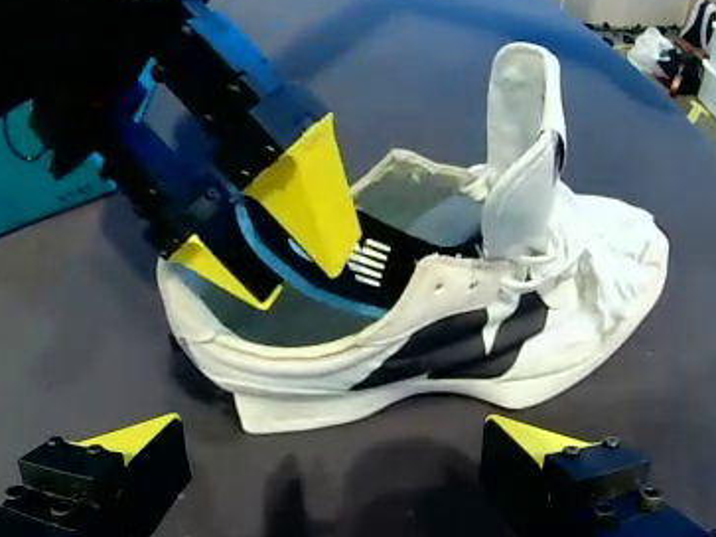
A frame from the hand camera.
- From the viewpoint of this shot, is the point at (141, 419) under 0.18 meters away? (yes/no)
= No
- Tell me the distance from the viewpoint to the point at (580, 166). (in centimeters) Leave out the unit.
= 31.9
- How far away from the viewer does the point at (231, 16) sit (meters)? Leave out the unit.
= 0.624
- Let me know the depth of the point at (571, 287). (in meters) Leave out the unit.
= 0.187
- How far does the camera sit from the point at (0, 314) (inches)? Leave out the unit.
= 11.8
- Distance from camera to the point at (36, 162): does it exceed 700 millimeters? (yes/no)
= No
